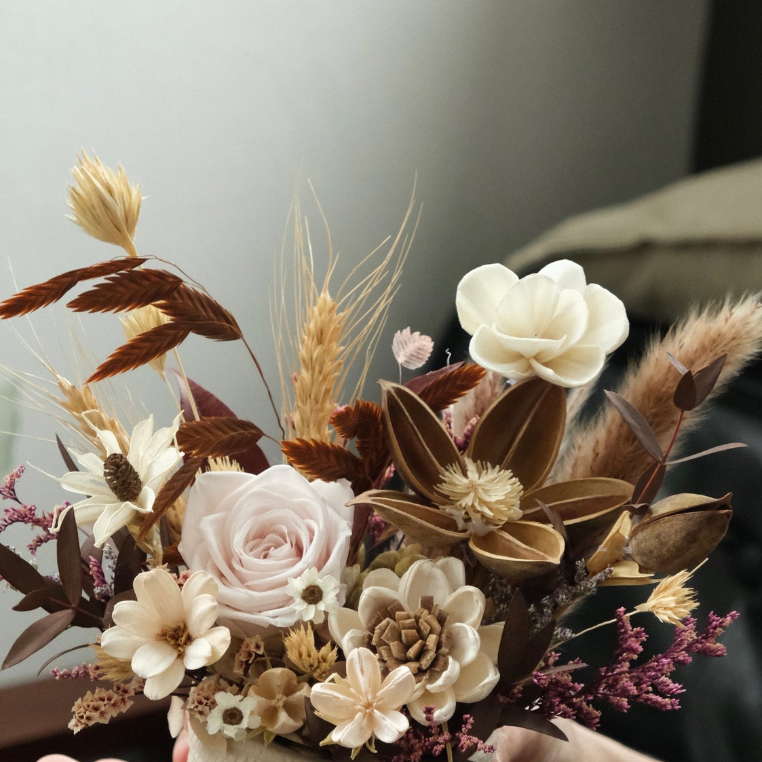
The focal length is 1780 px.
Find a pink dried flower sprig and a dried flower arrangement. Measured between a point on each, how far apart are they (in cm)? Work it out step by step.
Pink dried flower sprig: at (627, 671), depth: about 49.6 cm
Dried flower arrangement: at (370, 518), depth: about 52.0 cm
Gap in the image plane: about 8.4 cm
Depth gap = 52.0 - 49.6 = 2.4 cm
Straight-line distance = sqrt(gap in the image plane^2 + depth gap^2) = sqrt(8.4^2 + 2.4^2) = 8.7 cm
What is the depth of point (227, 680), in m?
0.513
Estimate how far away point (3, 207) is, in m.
0.776
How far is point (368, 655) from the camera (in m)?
0.476
